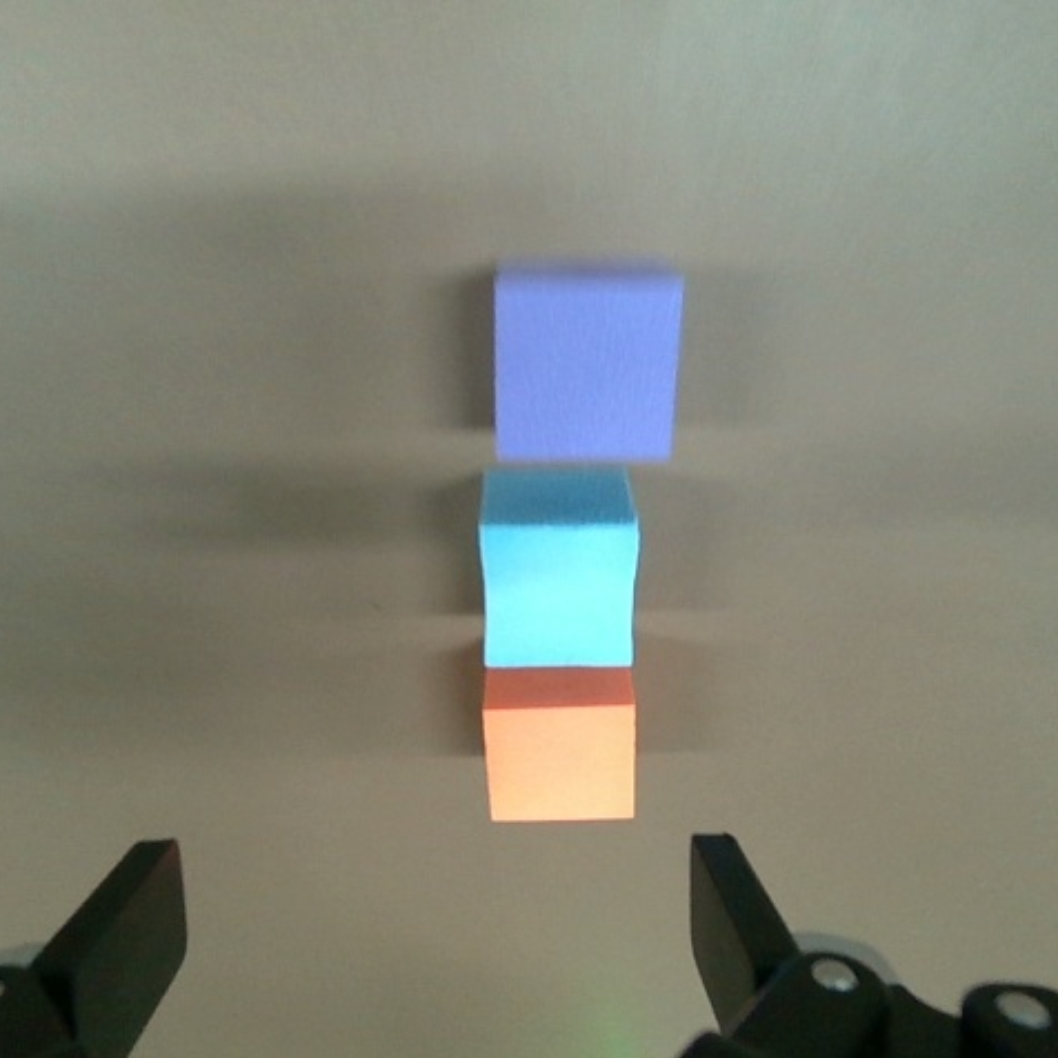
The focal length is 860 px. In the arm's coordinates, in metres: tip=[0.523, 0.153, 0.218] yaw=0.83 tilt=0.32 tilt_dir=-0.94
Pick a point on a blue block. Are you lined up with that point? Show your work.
Blue block: pixel (561, 539)
Spot straight below the gripper: (496, 459)
Offset right in the picture ≈ 0.026 m
Offset up in the picture ≈ -0.011 m
Picture right, in the arm's axes = (cos(yaw), sin(yaw)) = (cos(0.83), sin(0.83)) = (0.675, 0.738)
Picture up, in the arm's axes = (-sin(yaw), cos(yaw)) = (-0.738, 0.675)
Move = offset right × picture right + offset up × picture up = 0.026 × (0.675, 0.738) + (-0.011) × (-0.738, 0.675) = (0.026, 0.012) m
Target = tip + move = (0.523, 0.153) + (0.026, 0.012) = (0.549, 0.165) m
Distance to move = √(0.026² + 0.012²) = 0.029 m
Lined up (within 0.02 m)? 0.029 ≥ 0.02, so no
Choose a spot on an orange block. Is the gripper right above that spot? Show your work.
Orange block: pixel (561, 723)
Spot straight below the gripper: (496, 459)
Offset right in the picture ≈ 0.028 m
Offset up in the picture ≈ -0.097 m
Picture right, in the arm's axes = (cos(yaw), sin(yaw)) = (cos(0.83), sin(0.83)) = (0.675, 0.738)
Picture up, in the arm's axes = (-sin(yaw), cos(yaw)) = (-0.738, 0.675)
Move = offset right × picture right + offset up × picture up = 0.028 × (0.675, 0.738) + (-0.097) × (-0.738, 0.675) = (0.090, -0.045) m
Target = tip + move = (0.523, 0.153) + (0.090, -0.045) = (0.613, 0.108) m
Distance to move = √(0.090² + (-0.045)²) = 0.101 m
Lined up (within 0.02 m)? 0.101 ≥ 0.02, so no
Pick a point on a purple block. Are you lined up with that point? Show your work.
Purple block: pixel (585, 334)
Spot straight below the gripper: (496, 459)
Offset right in the picture ≈ 0.033 m
Offset up in the picture ≈ 0.064 m
Picture right, in the arm's axes = (cos(yaw), sin(yaw)) = (cos(0.83), sin(0.83)) = (0.675, 0.738)
Picture up, in the arm's axes = (-sin(yaw), cos(yaw)) = (-0.738, 0.675)
Move = offset right × picture right + offset up × picture up = 0.033 × (0.675, 0.738) + 0.064 × (-0.738, 0.675) = (-0.025, 0.068) m
Target = tip + move = (0.523, 0.153) + (-0.025, 0.068) = (0.498, 0.221) m
Distance to move = √((-0.025)² + 0.068²) = 0.072 m
Lined up (within 0.02 m)? 0.072 ≥ 0.02, so no
